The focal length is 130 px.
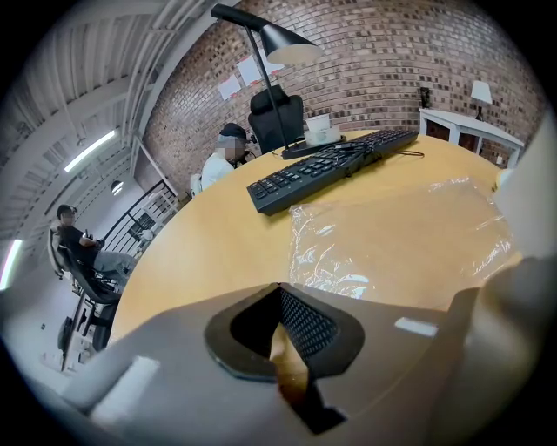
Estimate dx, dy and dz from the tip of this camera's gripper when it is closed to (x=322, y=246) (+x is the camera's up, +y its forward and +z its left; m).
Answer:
(0.027, 0.019, -0.038)

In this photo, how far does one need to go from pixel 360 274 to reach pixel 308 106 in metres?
1.591

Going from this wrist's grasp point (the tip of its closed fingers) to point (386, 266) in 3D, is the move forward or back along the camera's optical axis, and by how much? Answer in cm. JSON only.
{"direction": "back", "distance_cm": 2.2}

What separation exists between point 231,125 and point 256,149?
757mm

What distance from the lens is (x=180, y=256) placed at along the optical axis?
223mm

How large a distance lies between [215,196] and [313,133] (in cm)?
36.3

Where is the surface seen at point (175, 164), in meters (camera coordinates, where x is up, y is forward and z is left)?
(1.456, 2.744, 2.655)

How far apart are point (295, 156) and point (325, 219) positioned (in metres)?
0.287

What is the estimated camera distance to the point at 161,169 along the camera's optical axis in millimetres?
3194

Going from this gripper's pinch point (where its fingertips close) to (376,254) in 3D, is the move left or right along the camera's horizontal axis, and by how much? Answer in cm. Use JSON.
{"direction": "right", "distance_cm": 8.0}

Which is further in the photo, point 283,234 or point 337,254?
point 283,234

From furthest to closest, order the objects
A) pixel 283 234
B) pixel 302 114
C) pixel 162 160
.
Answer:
pixel 162 160 > pixel 302 114 > pixel 283 234

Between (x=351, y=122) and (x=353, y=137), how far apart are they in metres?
1.089

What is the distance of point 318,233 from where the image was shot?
14.2 cm

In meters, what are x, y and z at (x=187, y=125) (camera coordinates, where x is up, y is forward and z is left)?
(1.706, 1.763, 1.614)

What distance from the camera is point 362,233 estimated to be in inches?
4.77

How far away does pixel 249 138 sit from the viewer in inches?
38.66

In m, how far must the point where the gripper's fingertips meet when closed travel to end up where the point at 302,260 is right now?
0.028

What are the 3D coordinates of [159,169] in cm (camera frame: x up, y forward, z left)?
(158.4, 311.2, 367.3)

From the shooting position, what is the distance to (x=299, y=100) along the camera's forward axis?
2.770ft

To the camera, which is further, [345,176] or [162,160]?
[162,160]

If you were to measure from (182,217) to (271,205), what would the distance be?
39.1cm

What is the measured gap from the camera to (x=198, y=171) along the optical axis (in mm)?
2587

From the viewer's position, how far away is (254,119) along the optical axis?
1.049m

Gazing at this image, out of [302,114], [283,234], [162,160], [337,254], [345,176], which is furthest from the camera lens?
[162,160]

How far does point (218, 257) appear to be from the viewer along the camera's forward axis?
18.2 centimetres

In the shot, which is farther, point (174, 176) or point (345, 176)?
point (174, 176)
